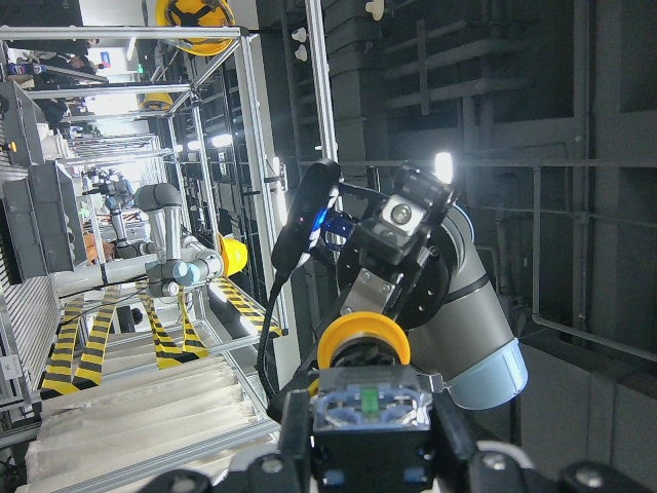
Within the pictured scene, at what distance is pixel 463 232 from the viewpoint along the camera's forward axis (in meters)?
0.420

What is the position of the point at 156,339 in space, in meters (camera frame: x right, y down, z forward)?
(-0.721, 0.376, 1.967)

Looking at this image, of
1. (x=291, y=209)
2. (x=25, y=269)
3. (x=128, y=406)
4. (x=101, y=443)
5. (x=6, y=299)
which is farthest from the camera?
(x=128, y=406)

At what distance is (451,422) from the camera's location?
0.424ft

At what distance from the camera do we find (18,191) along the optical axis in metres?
1.636

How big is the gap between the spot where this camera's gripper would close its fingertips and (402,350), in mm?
40

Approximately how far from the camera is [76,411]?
2734mm

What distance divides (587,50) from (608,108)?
336mm

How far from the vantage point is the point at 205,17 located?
1.813m

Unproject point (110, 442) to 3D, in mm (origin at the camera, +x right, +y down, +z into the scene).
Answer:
(-1153, 1011, 2480)

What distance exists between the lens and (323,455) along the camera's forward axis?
12.8 cm

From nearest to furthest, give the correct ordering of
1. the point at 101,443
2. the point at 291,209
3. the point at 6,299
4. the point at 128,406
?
the point at 291,209 < the point at 6,299 < the point at 101,443 < the point at 128,406

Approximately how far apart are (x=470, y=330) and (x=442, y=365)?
4.3cm

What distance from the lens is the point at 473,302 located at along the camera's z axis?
1.357 feet

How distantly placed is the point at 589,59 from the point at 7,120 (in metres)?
2.856

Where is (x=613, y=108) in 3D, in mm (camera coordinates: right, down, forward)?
(1521, -756, 2560)

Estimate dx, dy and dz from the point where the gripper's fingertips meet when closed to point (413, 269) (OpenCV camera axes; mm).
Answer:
(30, -47, 84)

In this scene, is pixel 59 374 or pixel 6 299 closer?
pixel 6 299

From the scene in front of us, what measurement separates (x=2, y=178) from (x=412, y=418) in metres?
2.003

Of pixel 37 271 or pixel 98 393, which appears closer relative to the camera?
pixel 37 271

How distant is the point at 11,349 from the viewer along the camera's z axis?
1553mm

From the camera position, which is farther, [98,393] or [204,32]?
[98,393]

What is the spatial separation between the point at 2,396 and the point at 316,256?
1703 millimetres

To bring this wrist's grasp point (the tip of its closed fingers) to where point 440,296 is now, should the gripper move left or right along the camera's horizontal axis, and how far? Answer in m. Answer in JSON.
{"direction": "right", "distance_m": 0.056}

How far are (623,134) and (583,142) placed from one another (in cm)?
21.2

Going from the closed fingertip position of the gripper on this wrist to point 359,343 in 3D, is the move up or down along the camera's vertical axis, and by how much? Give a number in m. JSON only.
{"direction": "up", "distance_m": 0.020}

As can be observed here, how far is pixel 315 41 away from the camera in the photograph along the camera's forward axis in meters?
1.233
